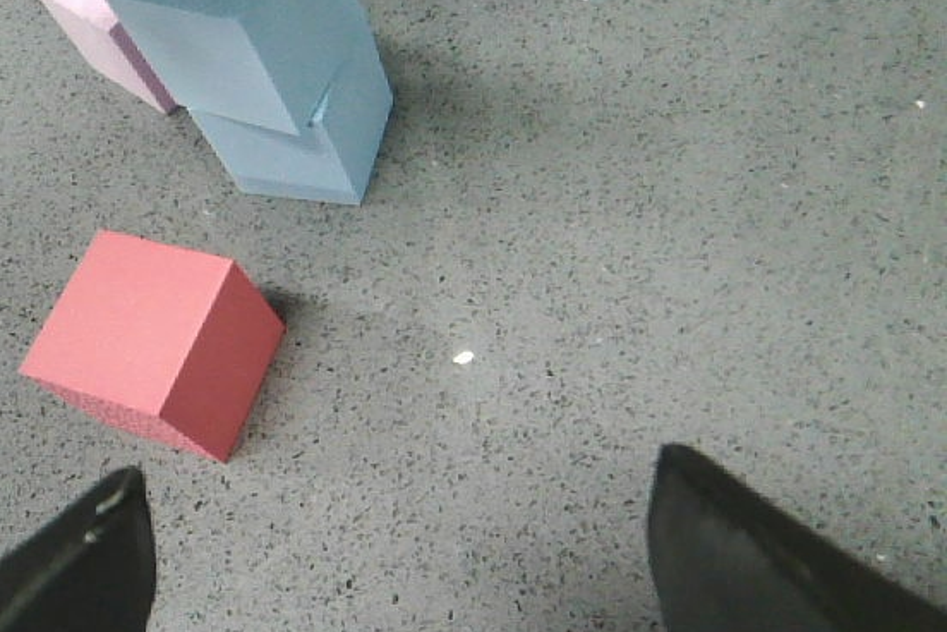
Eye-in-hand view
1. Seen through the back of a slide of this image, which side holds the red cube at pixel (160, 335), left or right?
Right
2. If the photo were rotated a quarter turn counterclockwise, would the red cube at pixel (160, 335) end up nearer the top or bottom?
Bottom
